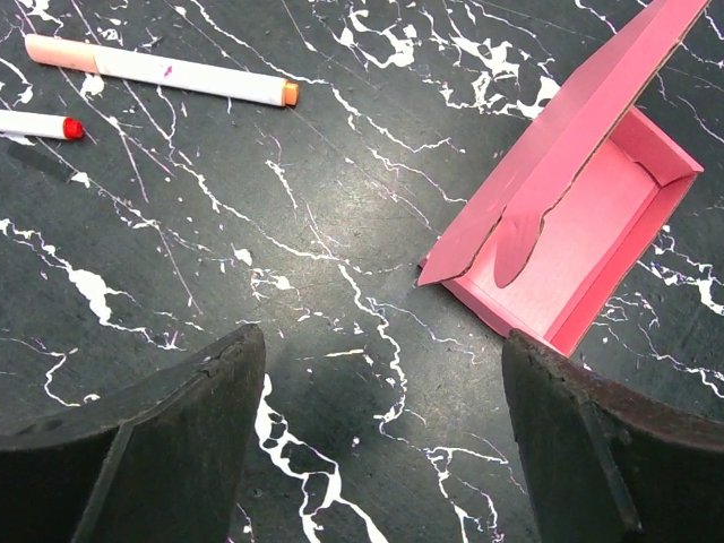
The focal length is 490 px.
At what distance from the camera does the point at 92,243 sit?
9.04 inches

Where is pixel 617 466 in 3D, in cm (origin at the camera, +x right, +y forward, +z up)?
(3.9, 7.1, -3.0)

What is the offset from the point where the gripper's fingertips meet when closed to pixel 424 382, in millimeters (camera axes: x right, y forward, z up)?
(24, 85, -35)

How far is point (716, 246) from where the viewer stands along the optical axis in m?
0.257

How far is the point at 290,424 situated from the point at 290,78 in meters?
0.169

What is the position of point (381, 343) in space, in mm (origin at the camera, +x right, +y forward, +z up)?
(10, 235, -35)

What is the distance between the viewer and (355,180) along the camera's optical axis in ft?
0.801

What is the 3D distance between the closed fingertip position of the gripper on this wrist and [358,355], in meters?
0.087

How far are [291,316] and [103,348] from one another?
8.4 centimetres

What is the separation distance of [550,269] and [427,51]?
13.1 centimetres

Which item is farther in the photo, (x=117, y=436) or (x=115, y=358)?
(x=115, y=358)

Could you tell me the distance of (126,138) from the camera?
0.237 m

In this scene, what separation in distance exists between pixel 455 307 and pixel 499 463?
3.09 inches

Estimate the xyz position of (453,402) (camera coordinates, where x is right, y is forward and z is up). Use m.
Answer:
(0.044, 0.234, -0.063)

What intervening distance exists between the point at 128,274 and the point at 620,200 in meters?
0.249

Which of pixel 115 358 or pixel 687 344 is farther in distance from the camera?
pixel 687 344

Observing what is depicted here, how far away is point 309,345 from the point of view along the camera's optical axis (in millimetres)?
232

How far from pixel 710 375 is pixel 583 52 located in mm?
189

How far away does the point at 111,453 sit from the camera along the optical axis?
0.069 meters

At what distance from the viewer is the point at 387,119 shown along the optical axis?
0.819 ft

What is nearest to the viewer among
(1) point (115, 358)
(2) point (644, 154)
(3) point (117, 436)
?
(3) point (117, 436)

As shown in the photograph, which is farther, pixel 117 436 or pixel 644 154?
pixel 644 154

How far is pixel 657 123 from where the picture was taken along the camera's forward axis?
26.4 centimetres

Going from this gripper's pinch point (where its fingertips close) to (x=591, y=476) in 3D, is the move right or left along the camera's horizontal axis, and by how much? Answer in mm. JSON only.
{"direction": "right", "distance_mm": 33}

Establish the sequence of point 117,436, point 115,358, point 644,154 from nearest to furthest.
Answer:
point 117,436, point 115,358, point 644,154

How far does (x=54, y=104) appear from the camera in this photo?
23.6cm

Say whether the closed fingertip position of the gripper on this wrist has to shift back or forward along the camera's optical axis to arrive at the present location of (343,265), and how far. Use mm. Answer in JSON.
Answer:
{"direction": "forward", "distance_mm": 89}
